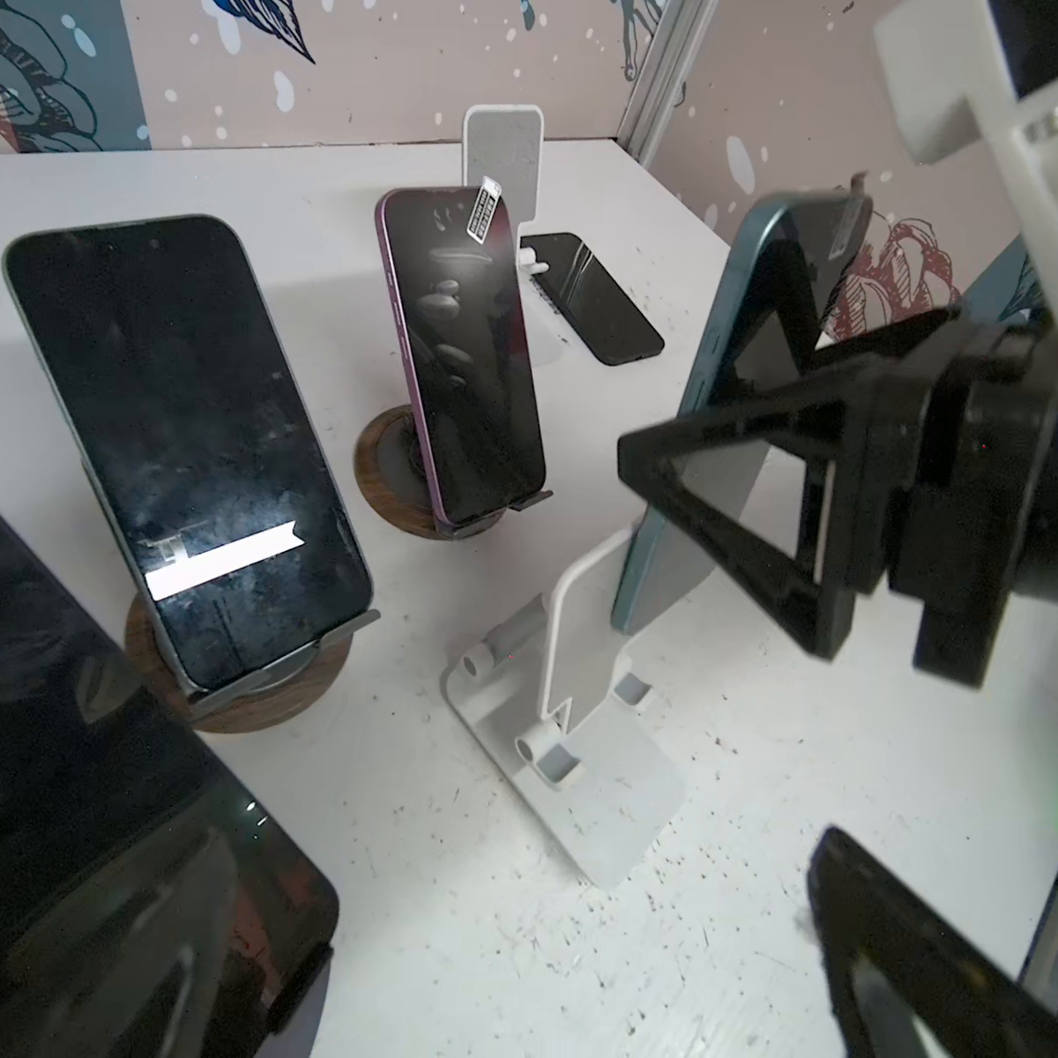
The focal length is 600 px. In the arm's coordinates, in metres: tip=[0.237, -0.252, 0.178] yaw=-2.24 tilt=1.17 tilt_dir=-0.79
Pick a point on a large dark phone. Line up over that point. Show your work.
Large dark phone: pixel (141, 299)
Going straight down, the gripper lands at: (380, 960)
Offset right in the picture: about -0.115 m
Offset up in the picture: about 0.156 m
Picture right, in the arm's axes = (cos(yaw), sin(yaw)) = (cos(-2.24), sin(-2.24)) = (-0.620, -0.784)
Picture up, in the arm's axes = (-sin(yaw), cos(yaw)) = (0.784, -0.620)
Move = offset right * picture right + offset up * picture up = -0.115 * (-0.620, -0.784) + 0.156 * (0.784, -0.620) = (0.194, -0.007) m
Target = tip + move = (0.237, -0.252) + (0.194, -0.007) = (0.431, -0.259) m
Distance to move = sqrt(0.194^2 + (-0.007)^2) = 0.194 m
Lined up before the move (within 0.02 m)? 0.194 >= 0.02, so no
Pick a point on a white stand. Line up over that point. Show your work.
White stand: pixel (547, 696)
Going straight down, the gripper lands at: (380, 960)
Offset right in the picture: about 0.042 m
Offset up in the picture: about 0.071 m
Picture right, in the arm's axes = (cos(yaw), sin(yaw)) = (cos(-2.24), sin(-2.24)) = (-0.620, -0.784)
Picture up, in the arm's axes = (-sin(yaw), cos(yaw)) = (0.784, -0.620)
Move = offset right * picture right + offset up * picture up = 0.042 * (-0.620, -0.784) + 0.071 * (0.784, -0.620) = (0.030, -0.077) m
Target = tip + move = (0.237, -0.252) + (0.030, -0.077) = (0.267, -0.329) m
Distance to move = sqrt(0.030^2 + (-0.077)^2) = 0.083 m
Lined up before the move (within 0.02 m)? 0.083 >= 0.02, so no
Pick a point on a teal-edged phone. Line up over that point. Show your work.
Teal-edged phone: pixel (799, 236)
Going straight down, the gripper lands at: (380, 960)
Offset right in the picture: about 0.065 m
Offset up in the picture: about 0.132 m
Picture right, in the arm's axes = (cos(yaw), sin(yaw)) = (cos(-2.24), sin(-2.24)) = (-0.620, -0.784)
Picture up, in the arm's axes = (-sin(yaw), cos(yaw)) = (0.784, -0.620)
Move = offset right * picture right + offset up * picture up = 0.065 * (-0.620, -0.784) + 0.132 * (0.784, -0.620) = (0.063, -0.133) m
Target = tip + move = (0.237, -0.252) + (0.063, -0.133) = (0.300, -0.385) m
Distance to move = sqrt(0.063^2 + (-0.133)^2) = 0.147 m
Lined up before the move (within 0.02 m)? 0.147 >= 0.02, so no
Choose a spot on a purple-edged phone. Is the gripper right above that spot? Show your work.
Purple-edged phone: pixel (452, 277)
Going straight down, the gripper lands at: (380, 960)
Offset right in the picture: about -0.013 m (measured parallel to the ground, though from here the point appears right of the landing spot)
Offset up in the picture: about 0.237 m
Picture right, in the arm's axes = (cos(yaw), sin(yaw)) = (cos(-2.24), sin(-2.24)) = (-0.620, -0.784)
Picture up, in the arm's axes = (-sin(yaw), cos(yaw)) = (0.784, -0.620)
Move = offset right * picture right + offset up * picture up = -0.013 * (-0.620, -0.784) + 0.237 * (0.784, -0.620) = (0.194, -0.137) m
Target = tip + move = (0.237, -0.252) + (0.194, -0.137) = (0.431, -0.389) m
Distance to move = sqrt(0.194^2 + (-0.137)^2) = 0.237 m
Lined up (within 0.02 m)? 0.237 >= 0.02, so no
